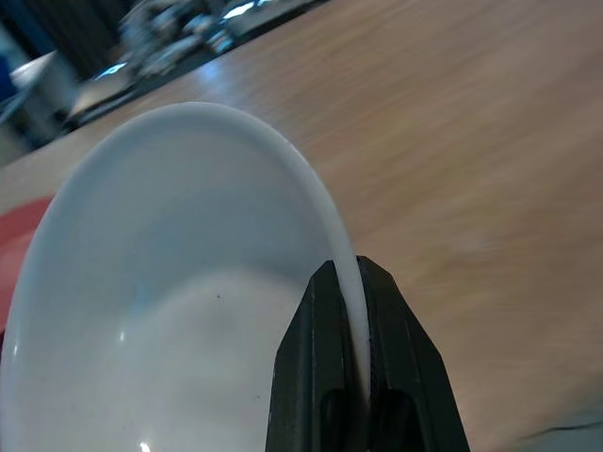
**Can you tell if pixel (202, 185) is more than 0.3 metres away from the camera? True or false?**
false

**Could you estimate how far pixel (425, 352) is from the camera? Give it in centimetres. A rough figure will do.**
7 centimetres

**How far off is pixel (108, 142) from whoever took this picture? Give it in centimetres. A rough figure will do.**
13 centimetres

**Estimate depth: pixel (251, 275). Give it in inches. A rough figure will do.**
5 inches

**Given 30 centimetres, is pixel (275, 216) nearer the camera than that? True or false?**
true

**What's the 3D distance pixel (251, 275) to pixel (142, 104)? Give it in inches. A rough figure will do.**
25 inches

